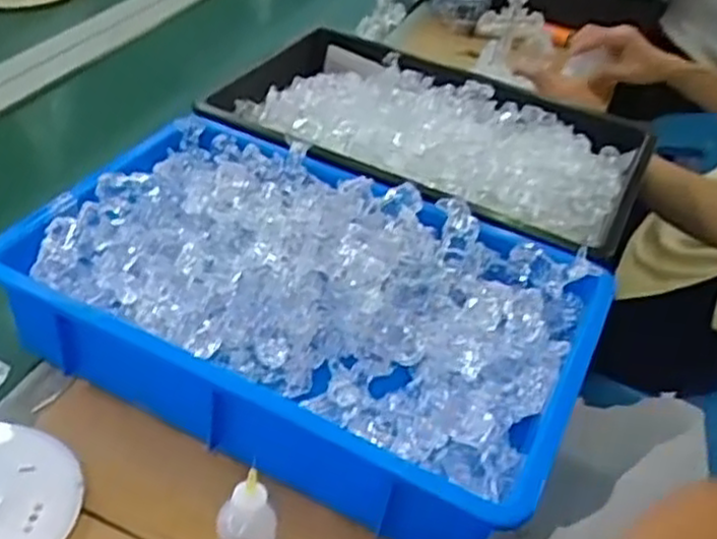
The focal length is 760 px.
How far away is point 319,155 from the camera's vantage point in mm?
694

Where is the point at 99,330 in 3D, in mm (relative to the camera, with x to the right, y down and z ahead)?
(-172, 40, 494)

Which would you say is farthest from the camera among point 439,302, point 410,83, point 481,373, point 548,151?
point 410,83

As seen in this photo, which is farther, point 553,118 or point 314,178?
point 553,118

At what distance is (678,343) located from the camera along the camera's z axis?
37.81 inches

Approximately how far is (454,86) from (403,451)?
0.476 metres

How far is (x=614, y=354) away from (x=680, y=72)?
41.6 cm

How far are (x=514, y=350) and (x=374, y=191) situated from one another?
0.188 metres

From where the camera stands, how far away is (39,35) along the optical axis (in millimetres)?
1216

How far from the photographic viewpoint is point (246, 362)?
57.2cm

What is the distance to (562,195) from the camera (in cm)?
70.8

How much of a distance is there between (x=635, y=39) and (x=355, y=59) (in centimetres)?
39.3

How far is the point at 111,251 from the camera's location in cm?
56.2

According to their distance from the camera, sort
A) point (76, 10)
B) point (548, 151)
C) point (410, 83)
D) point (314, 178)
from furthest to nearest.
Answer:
point (76, 10) > point (410, 83) > point (548, 151) > point (314, 178)

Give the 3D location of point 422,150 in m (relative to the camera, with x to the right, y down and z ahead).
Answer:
(0.060, -0.112, 0.732)

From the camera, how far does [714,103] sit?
1.204 metres

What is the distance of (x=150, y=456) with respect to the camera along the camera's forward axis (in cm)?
52.0

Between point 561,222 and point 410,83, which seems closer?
point 561,222

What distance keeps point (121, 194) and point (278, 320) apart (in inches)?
6.73

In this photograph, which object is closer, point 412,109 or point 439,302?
point 439,302

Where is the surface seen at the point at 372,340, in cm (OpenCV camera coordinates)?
(1.0, 5.5, 59.2)

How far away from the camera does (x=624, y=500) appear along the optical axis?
0.776 metres

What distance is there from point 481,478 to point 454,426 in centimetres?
3.8
